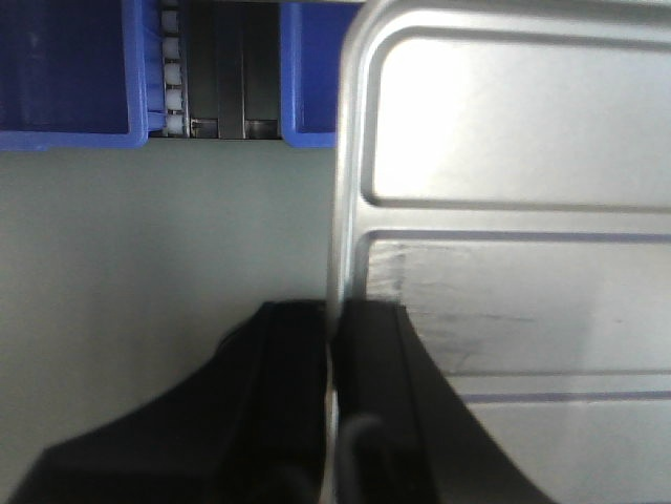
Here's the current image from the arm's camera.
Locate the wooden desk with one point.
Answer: No wooden desk in view.
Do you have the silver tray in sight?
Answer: Yep.
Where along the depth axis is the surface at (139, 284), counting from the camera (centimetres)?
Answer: 91.1 centimeters.
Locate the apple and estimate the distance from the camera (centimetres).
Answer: Apple not visible.
